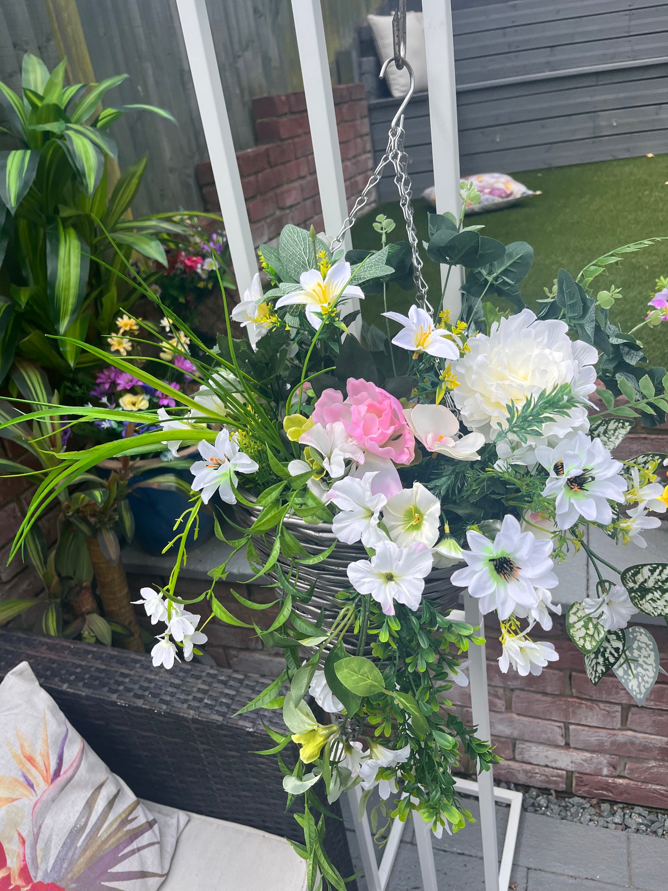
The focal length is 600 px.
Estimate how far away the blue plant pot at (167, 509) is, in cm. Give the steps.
Edges: (160, 468), (160, 555)
Actual span ≈ 21.7 cm
Span in the image = 555 − 468 = 87 px
Depth = focal length × actual span ÷ span in the image = 600 × 21.7 ÷ 87 = 149.7 cm
